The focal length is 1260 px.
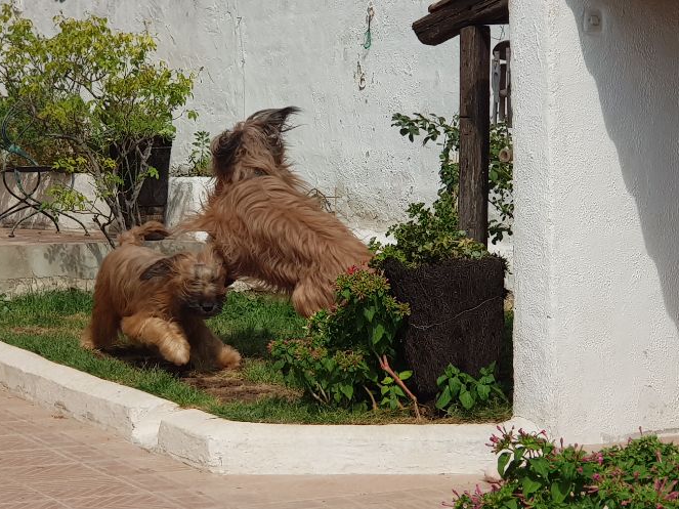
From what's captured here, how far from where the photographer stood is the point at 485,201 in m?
7.64

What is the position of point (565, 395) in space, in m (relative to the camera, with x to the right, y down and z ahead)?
(1.18, 0.74, 6.59)

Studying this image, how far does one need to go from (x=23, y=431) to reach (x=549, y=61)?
3.77 meters

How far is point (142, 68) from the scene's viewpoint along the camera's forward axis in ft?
39.7

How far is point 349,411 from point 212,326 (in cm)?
352

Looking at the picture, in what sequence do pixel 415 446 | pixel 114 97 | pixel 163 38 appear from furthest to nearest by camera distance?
pixel 163 38
pixel 114 97
pixel 415 446

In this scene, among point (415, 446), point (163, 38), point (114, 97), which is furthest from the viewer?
point (163, 38)

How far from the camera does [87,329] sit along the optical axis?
964 centimetres

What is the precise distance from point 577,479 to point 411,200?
22.2 feet

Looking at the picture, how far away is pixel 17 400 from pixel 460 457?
342cm

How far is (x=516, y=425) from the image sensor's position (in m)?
6.68

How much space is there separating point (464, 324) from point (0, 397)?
11.3 ft

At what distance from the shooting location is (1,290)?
39.7 ft

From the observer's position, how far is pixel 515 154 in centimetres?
674

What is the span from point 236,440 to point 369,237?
5.30m

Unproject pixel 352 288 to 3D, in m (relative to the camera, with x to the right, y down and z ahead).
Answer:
(0.07, 0.19, 7.00)

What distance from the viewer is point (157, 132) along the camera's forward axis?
39.4ft

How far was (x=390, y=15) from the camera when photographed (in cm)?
1115

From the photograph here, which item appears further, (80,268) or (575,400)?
(80,268)

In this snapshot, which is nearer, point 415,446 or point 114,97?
point 415,446

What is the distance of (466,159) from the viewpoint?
25.0ft

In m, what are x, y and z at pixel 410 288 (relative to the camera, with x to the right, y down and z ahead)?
(0.39, 0.19, 6.96)

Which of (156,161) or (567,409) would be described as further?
(156,161)
